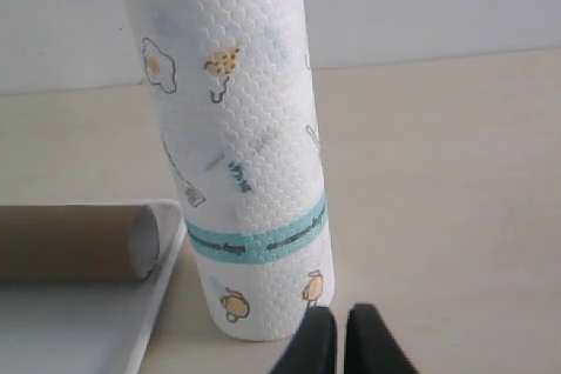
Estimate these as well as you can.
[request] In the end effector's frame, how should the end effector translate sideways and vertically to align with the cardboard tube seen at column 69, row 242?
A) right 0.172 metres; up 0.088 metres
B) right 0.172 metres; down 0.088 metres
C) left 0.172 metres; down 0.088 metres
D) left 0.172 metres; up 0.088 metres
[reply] C
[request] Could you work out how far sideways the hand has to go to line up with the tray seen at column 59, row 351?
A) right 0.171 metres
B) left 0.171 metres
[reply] B
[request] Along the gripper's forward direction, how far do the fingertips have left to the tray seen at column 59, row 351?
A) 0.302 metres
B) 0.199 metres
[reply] B
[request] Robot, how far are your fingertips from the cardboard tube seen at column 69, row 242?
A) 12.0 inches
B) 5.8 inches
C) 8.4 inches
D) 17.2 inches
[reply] A
